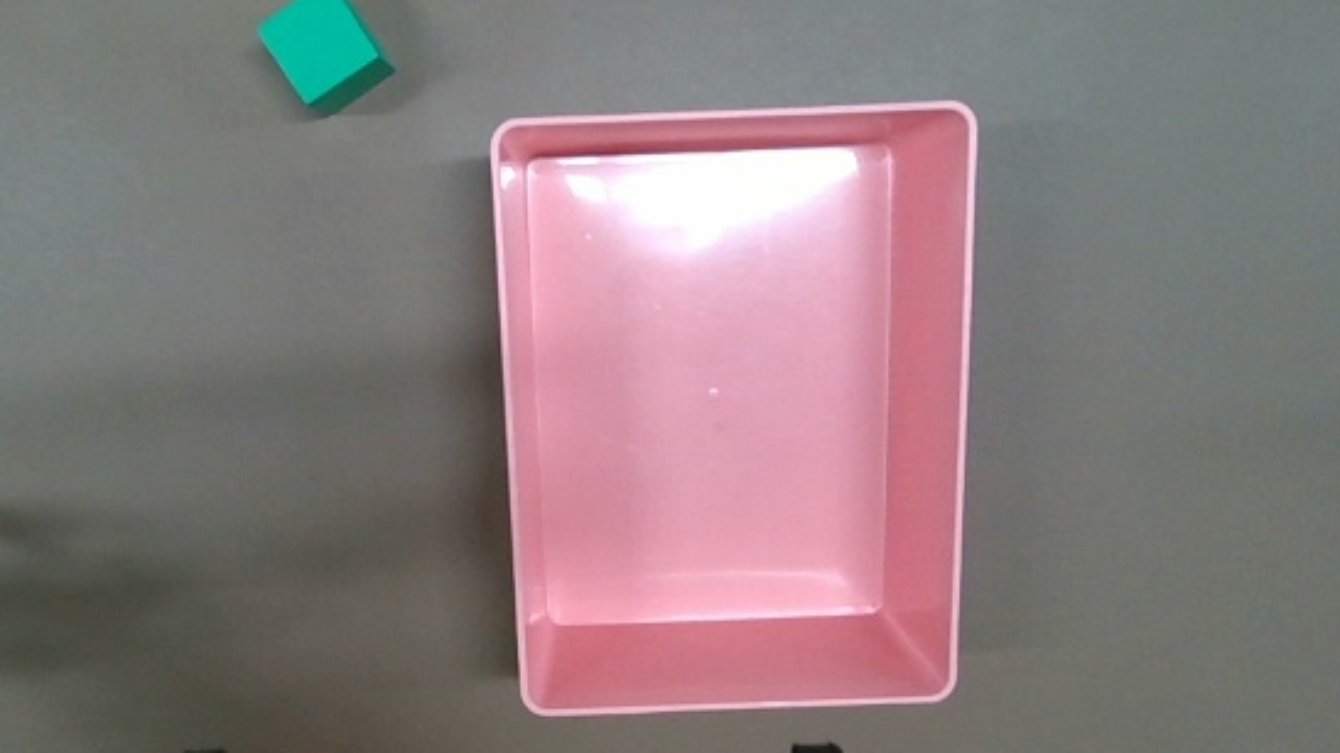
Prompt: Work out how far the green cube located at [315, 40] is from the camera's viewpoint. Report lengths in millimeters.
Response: Estimated at 510 millimeters.

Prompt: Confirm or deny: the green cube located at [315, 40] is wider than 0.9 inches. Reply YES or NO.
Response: YES

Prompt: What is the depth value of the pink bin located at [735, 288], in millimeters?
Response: Approximately 580 millimeters.

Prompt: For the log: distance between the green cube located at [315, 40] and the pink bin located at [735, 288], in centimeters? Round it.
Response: approx 28 centimeters

